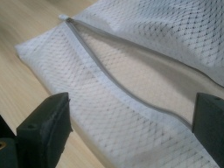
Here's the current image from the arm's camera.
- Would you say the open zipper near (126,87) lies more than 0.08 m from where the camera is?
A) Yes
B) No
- A
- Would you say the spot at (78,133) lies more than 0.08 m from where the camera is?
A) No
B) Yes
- B
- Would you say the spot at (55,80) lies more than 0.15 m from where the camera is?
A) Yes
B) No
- A
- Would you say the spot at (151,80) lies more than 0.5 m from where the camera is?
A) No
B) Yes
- A
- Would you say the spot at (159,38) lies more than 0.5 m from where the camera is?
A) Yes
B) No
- B
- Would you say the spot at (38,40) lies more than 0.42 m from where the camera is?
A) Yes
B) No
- B
